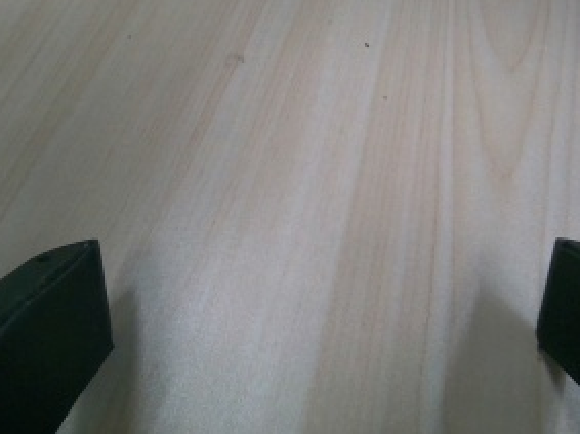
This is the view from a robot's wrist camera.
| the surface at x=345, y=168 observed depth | 12 cm |
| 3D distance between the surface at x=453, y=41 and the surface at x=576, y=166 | 5 cm |
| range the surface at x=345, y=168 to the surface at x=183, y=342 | 6 cm |
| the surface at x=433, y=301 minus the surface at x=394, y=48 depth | -4 cm |
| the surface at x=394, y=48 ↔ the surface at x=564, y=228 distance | 7 cm |
